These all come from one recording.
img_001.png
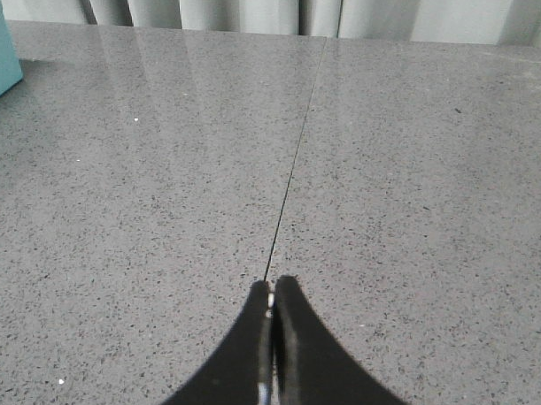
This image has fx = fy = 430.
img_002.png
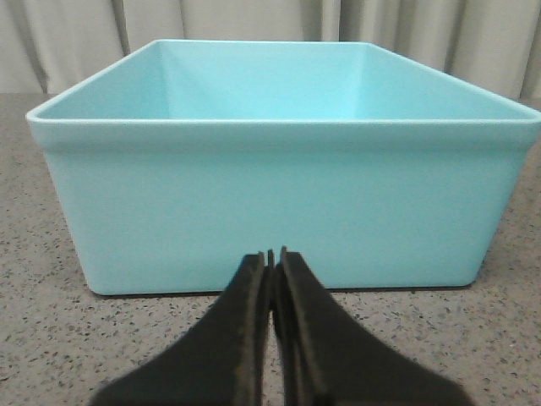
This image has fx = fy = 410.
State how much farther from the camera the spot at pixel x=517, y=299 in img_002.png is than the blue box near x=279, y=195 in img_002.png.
0.033 metres
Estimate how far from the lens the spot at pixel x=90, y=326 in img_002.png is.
0.209 metres
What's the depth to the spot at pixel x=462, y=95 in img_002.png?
0.263 metres
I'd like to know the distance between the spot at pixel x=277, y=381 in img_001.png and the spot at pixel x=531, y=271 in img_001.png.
0.304 metres
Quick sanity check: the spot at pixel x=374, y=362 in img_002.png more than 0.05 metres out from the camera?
Yes
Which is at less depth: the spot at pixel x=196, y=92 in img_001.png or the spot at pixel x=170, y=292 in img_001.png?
The spot at pixel x=170, y=292 in img_001.png
